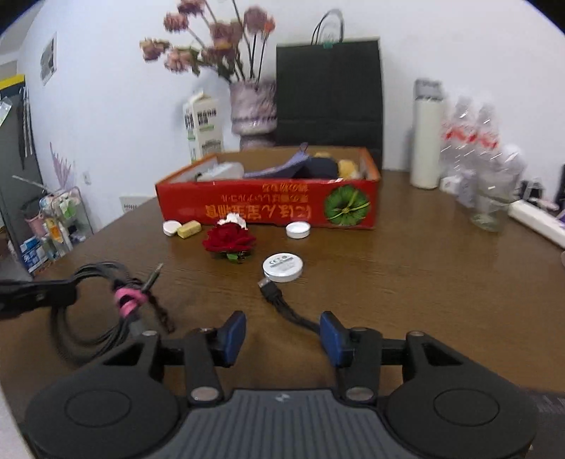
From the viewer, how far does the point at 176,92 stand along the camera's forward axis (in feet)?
2.466

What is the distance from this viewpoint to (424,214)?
0.377 m

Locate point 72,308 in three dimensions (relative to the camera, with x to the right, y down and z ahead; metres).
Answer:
(-0.258, 0.065, 0.238)

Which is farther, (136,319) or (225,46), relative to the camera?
(225,46)

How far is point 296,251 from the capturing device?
30.7 centimetres

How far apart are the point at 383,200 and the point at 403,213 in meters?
0.057

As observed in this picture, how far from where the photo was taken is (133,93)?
2.652ft

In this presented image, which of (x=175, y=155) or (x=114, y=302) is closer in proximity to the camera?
(x=114, y=302)

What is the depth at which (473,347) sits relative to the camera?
16.5 centimetres

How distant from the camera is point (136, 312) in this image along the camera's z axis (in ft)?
0.507

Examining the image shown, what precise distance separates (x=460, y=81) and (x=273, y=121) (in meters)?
0.498

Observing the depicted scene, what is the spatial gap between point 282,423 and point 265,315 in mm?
178

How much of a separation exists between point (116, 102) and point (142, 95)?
0.677 ft

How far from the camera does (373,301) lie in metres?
0.227

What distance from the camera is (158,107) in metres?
0.809

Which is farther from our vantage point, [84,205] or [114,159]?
[84,205]

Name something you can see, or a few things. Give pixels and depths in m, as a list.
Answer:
- red box (268, 208): 0.347 m

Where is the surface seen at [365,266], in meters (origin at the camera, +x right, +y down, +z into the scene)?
(0.087, 0.013, 0.273)
